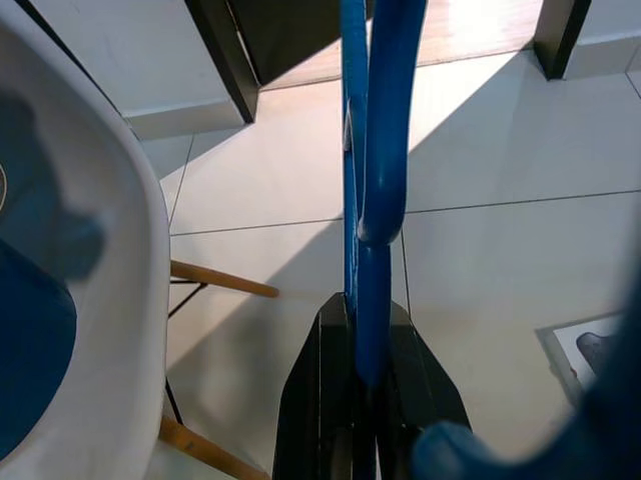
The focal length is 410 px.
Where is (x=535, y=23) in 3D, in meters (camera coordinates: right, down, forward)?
(0.553, -0.542, 1.043)

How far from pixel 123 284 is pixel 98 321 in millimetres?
45

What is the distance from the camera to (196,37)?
1.01m

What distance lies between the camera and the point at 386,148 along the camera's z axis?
0.06 m

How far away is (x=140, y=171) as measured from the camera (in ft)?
1.43

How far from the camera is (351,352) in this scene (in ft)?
0.24

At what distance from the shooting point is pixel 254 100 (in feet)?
3.98

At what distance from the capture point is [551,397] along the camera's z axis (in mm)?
648

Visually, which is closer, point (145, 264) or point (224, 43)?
point (145, 264)

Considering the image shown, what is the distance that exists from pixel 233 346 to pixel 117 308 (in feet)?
1.36

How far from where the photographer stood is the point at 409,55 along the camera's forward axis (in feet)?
0.18

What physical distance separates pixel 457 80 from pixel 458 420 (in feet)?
3.52

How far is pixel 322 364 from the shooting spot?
0.236ft

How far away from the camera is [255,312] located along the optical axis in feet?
2.70

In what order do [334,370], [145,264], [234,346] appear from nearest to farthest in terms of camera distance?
[334,370] → [145,264] → [234,346]

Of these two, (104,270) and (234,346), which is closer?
(104,270)

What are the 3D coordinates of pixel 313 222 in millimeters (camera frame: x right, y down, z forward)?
(-13, -26, 891)

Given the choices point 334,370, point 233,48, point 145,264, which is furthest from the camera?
point 233,48

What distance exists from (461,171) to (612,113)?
350 mm

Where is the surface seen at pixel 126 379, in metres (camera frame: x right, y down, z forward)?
(-0.174, 0.131, 0.365)

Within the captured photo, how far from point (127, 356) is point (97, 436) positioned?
6.8 cm

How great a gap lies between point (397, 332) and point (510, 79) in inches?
42.16

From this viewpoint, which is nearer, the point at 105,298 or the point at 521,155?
the point at 105,298
